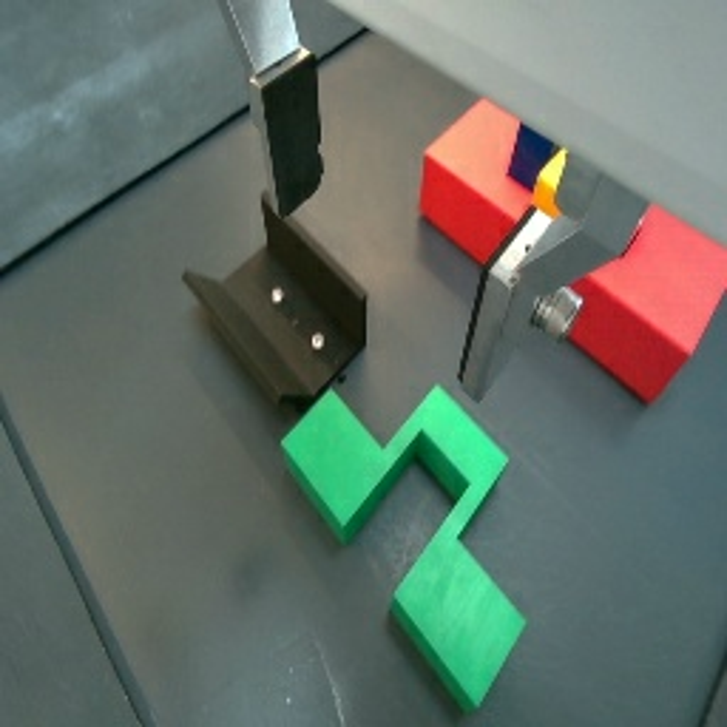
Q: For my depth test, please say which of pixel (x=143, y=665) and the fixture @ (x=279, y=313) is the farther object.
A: the fixture @ (x=279, y=313)
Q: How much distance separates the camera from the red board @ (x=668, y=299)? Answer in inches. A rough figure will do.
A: 12in
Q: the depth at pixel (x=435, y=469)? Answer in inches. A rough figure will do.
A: 12in
